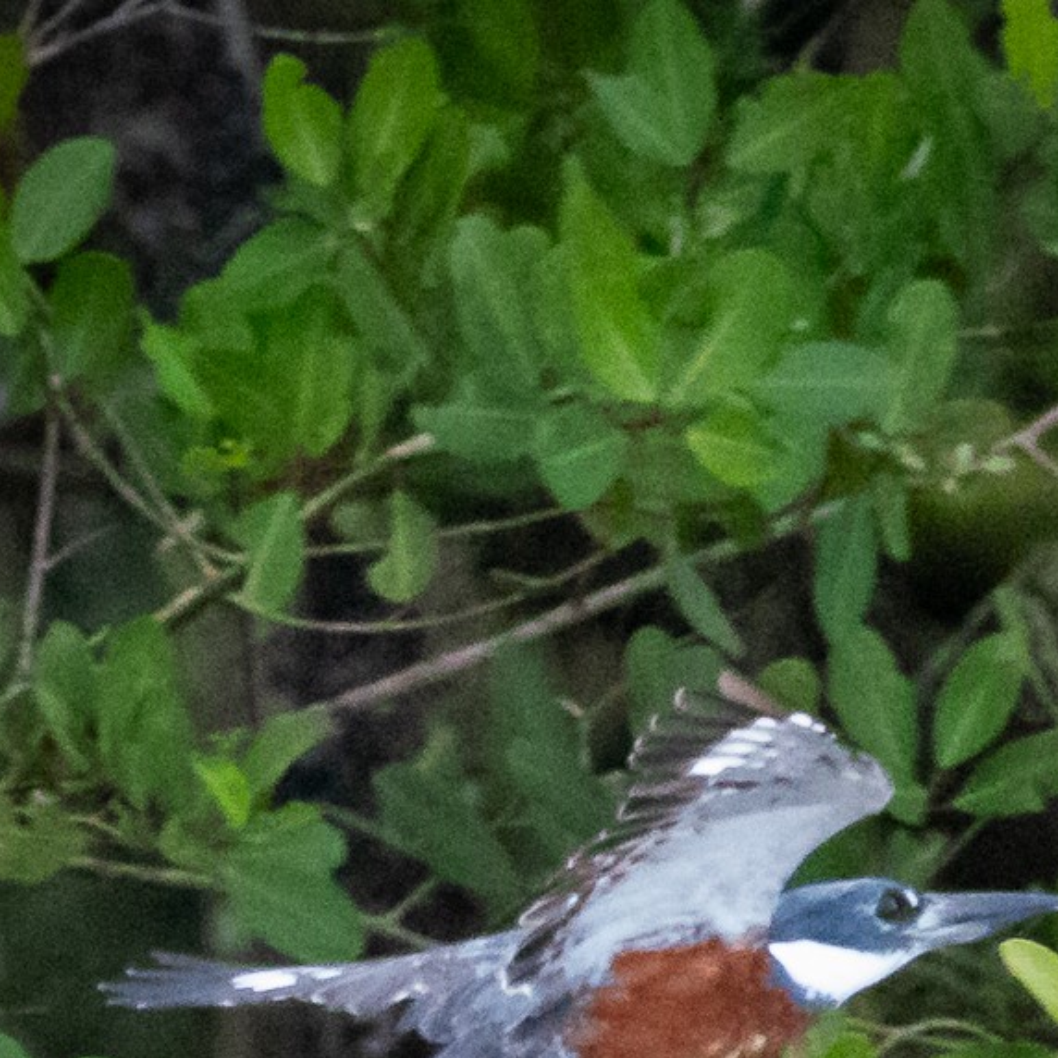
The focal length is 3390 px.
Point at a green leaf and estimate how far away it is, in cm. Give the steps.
Position in the image: (607, 295)
Opposite edges: (570, 163), (637, 402)
Size in the image = √((637 - 570)² + (402 - 163)²) = 248 px
Physical size ≈ 10.5 cm
Distance = focal length · physical size / size in the image = 3390 · 10.5 / 248 = 143.5 cm
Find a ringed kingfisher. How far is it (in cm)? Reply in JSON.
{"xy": [629, 951], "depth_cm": 144.1}
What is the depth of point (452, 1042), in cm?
148.7
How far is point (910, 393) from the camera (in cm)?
152.8
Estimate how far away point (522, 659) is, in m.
1.608
